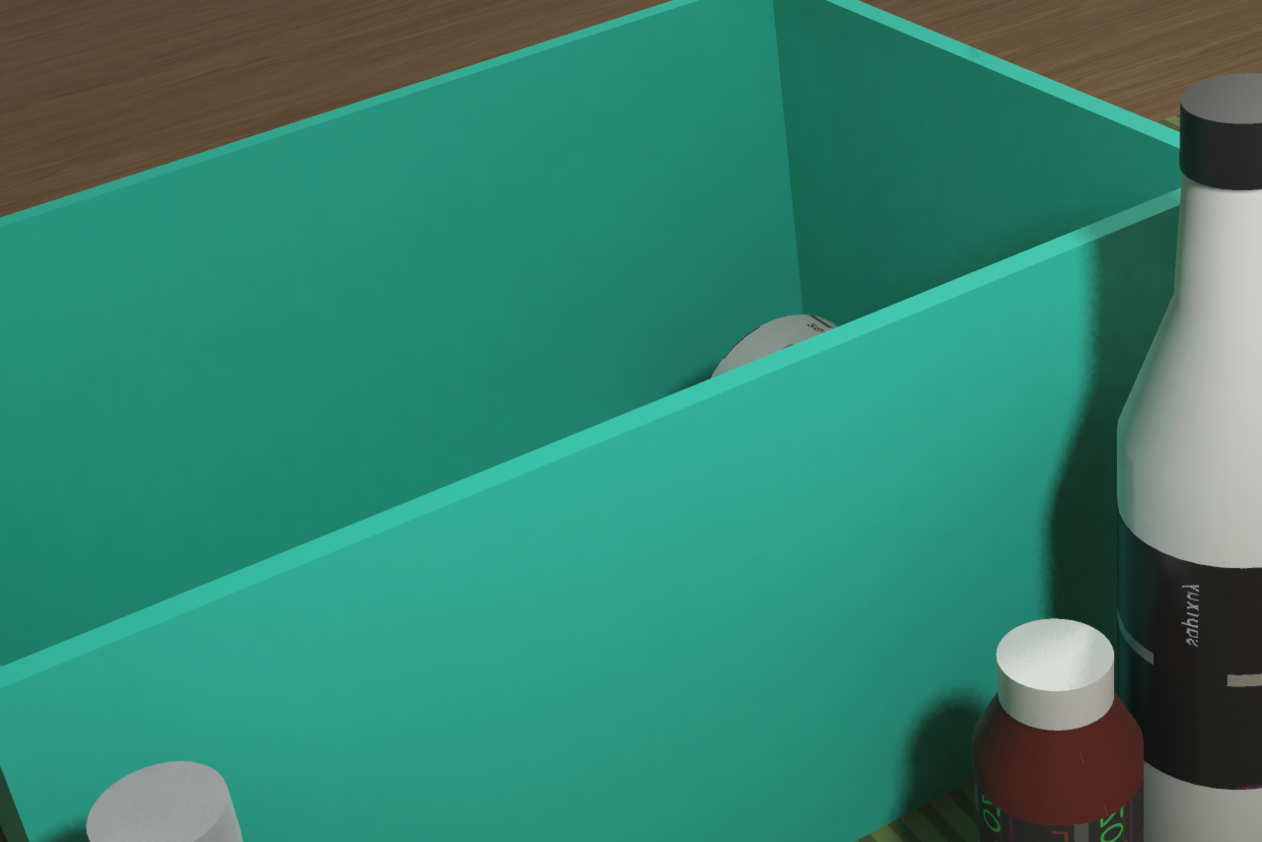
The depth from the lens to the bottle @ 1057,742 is twenty inches.
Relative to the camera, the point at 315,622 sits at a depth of nineteen inches.
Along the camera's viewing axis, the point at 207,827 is sixteen inches out.
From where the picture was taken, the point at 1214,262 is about nineteen inches away.
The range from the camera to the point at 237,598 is eighteen inches.
